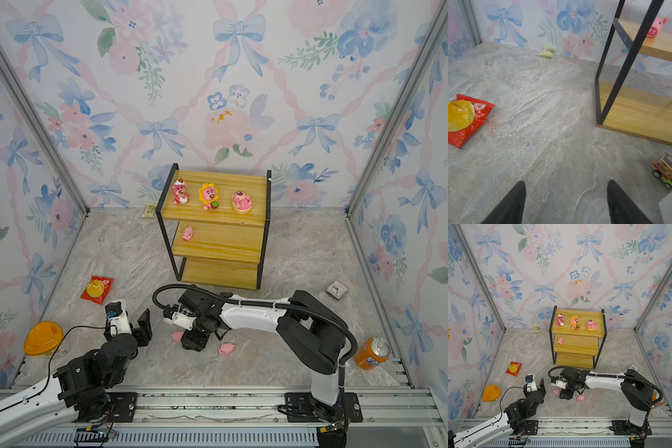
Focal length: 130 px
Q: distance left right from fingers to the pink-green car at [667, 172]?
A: right 0.181 m
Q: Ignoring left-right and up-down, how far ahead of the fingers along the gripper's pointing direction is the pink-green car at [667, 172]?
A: around 0.092 m
